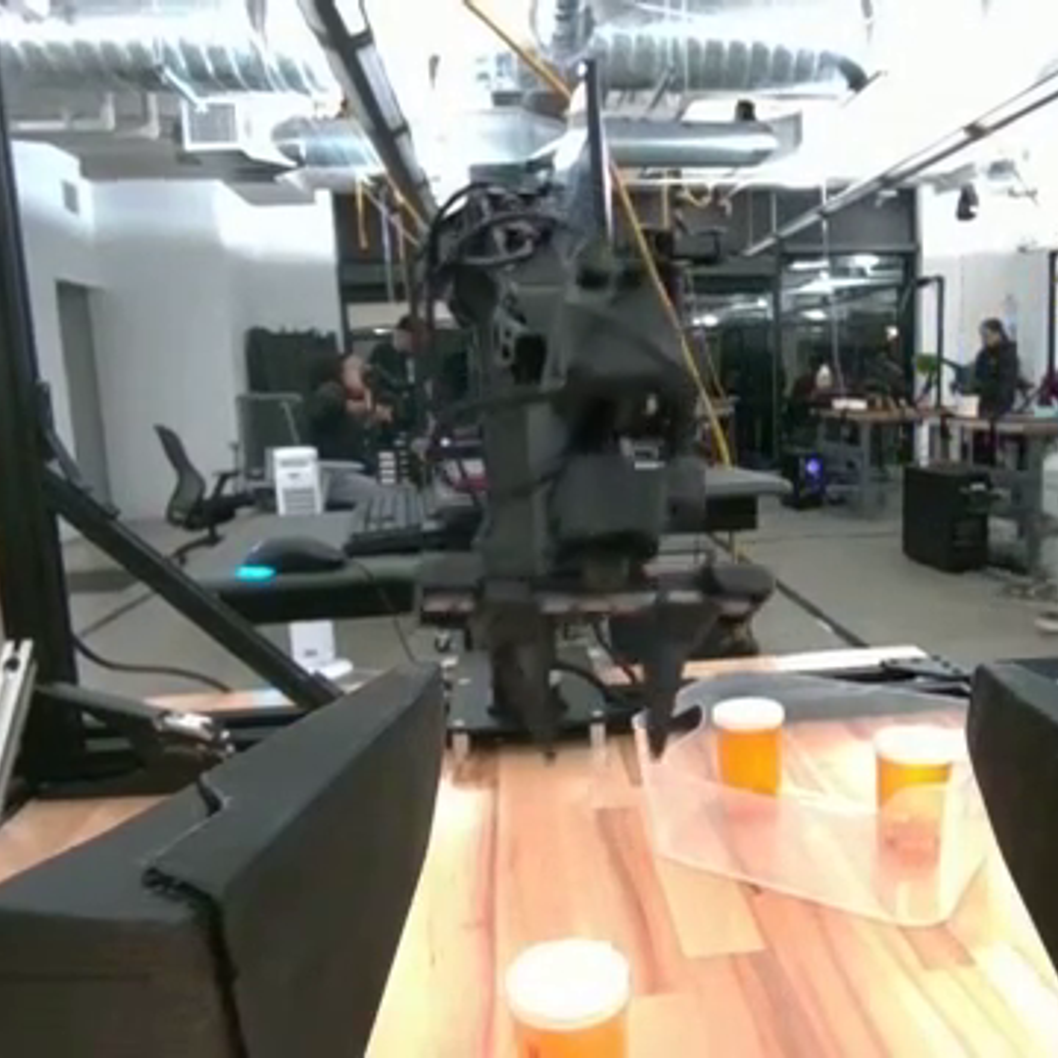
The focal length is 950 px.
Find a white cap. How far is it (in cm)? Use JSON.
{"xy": [565, 980], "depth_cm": 35.3}
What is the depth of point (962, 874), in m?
0.52
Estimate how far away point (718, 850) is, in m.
0.55
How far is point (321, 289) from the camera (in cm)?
512.7
